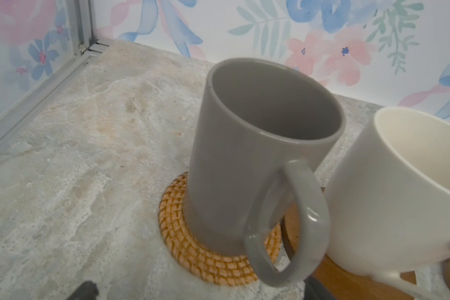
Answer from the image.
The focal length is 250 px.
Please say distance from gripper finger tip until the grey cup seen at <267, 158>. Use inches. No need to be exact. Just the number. 2
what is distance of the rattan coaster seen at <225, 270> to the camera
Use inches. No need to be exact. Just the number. 7
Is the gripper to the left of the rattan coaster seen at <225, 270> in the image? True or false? true
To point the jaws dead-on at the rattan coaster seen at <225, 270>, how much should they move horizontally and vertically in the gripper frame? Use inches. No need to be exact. right by 1 and down by 3
